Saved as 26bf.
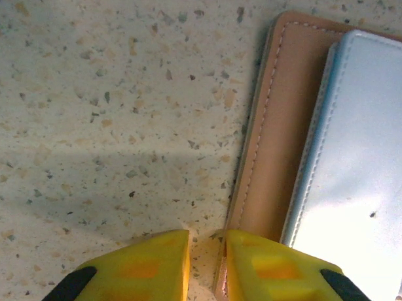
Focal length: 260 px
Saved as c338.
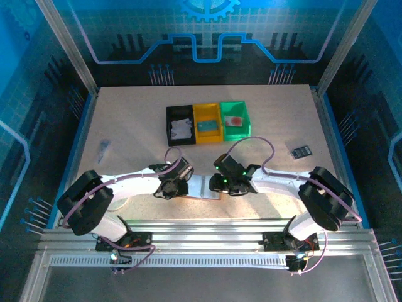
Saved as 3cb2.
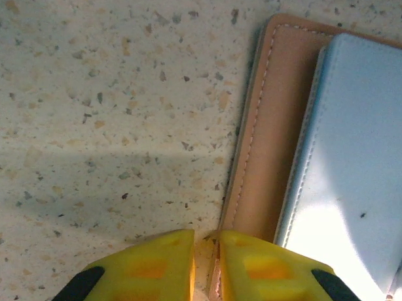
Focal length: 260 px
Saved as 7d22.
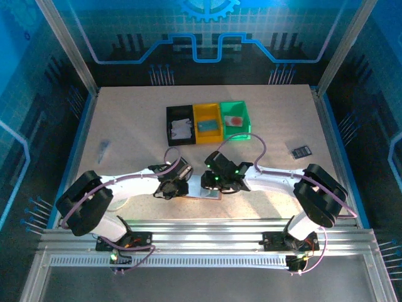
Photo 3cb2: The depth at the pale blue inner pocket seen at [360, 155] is 79 millimeters.
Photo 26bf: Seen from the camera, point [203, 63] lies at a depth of 76 millimeters.
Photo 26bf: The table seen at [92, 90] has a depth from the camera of 74 millimeters.
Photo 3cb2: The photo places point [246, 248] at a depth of 74 millimeters.
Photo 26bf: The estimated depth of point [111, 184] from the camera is 82 millimeters.
